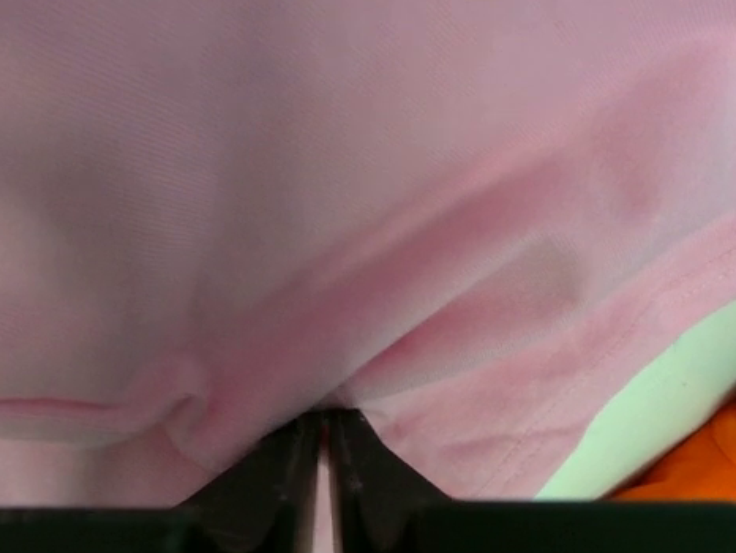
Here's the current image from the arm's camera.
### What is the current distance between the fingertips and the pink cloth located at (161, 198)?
Measured at the fingertips, my distance to the pink cloth located at (161, 198) is 2.6 in.

